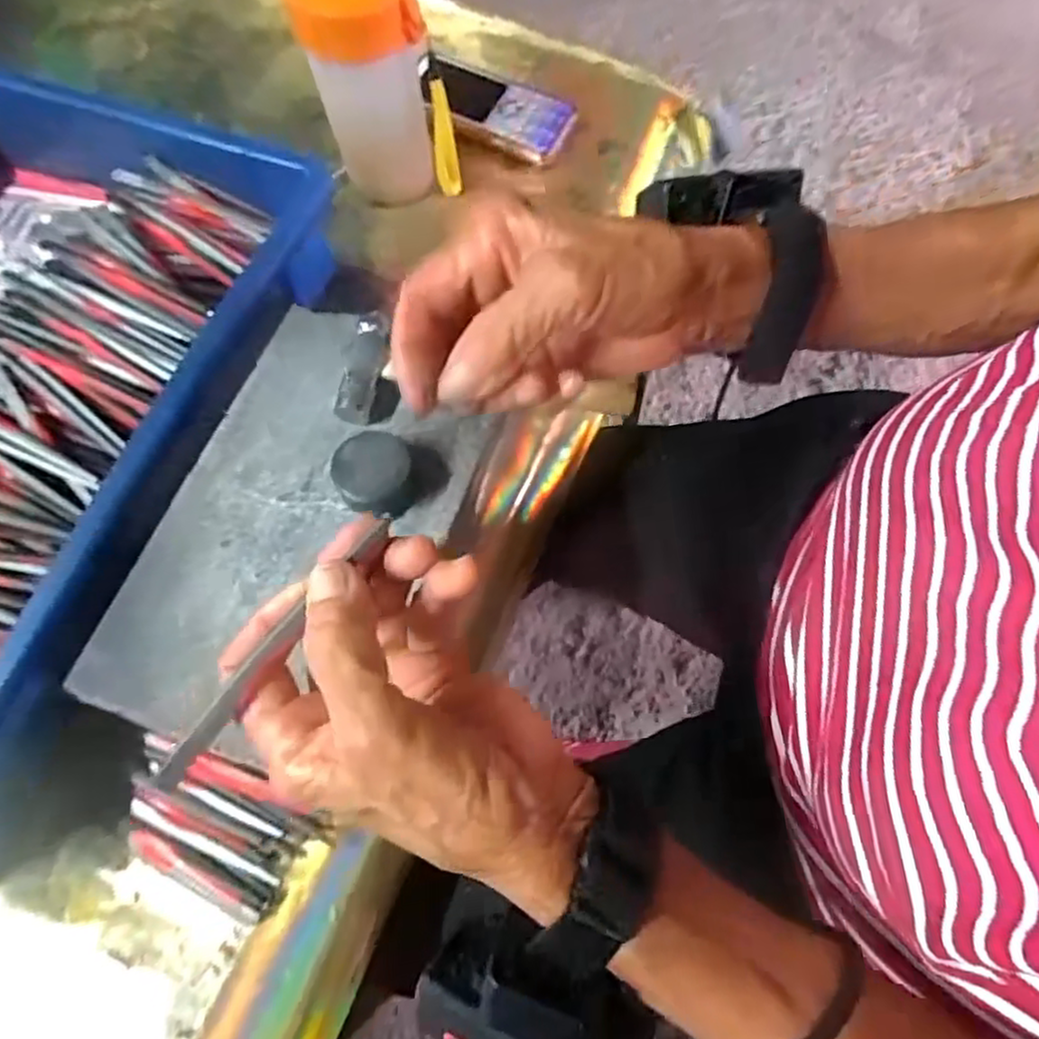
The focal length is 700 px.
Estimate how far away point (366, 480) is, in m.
0.326
